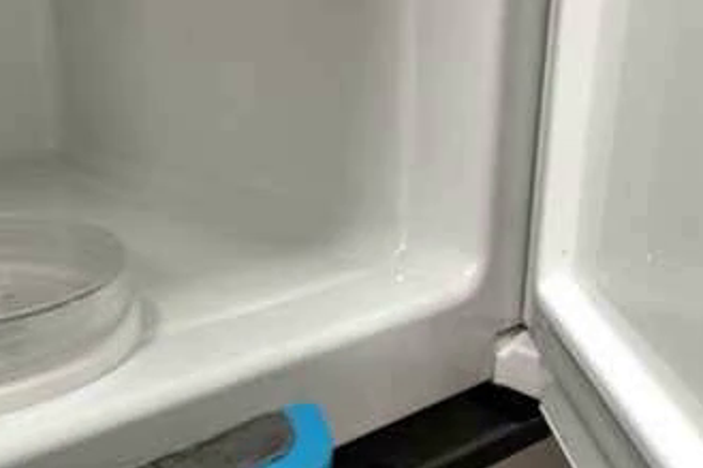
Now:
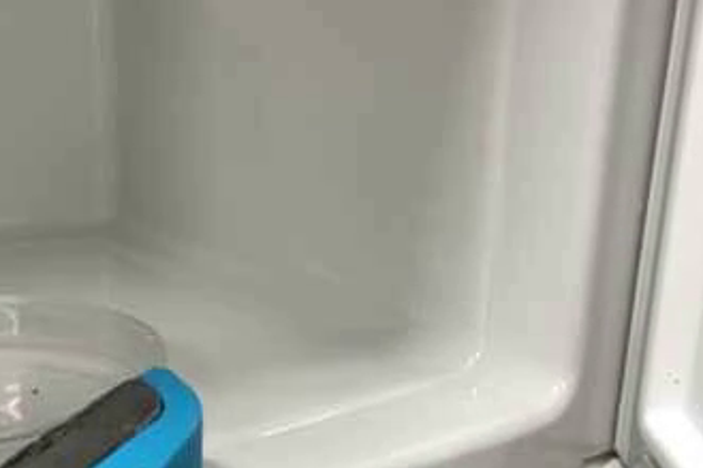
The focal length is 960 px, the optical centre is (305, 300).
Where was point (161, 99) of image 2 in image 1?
[98, 26]
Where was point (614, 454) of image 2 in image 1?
[523, 326]
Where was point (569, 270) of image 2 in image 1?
[476, 165]
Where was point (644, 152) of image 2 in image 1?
[535, 55]
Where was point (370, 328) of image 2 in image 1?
[306, 230]
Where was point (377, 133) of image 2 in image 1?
[302, 49]
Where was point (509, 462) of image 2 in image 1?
[430, 336]
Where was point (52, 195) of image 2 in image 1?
out of view
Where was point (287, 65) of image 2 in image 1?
out of view
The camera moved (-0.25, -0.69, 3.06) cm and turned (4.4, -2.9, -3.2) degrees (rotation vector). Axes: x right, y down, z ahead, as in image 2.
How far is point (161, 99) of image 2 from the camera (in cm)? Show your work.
In image 1: (98, 26)
Lens distortion: small
Without the rotation = (98, 26) rotated by (-4.4, 2.9, 3.2) degrees = (165, 97)
Shift in x = 165 - 161 = 4 px, too small to triangulate
Estimated depth ≈ 38.7 cm
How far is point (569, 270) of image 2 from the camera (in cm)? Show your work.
In image 1: (476, 165)
Lens distortion: small
Without the rotation = (476, 165) rotated by (-4.4, 2.9, 3.2) degrees = (530, 250)
Shift in x = 530 - 569 = -39 px
Pixels from centre = 530 - 305 = 225 px
Depth = (focal length · move right - pixels from centre · move ahead) / shift = (960 · (-0.25) - 225 · 3.06) / (-39) = (-240 - 688.5) / (-39) = -928.5 / (-39) = 23.8 cm
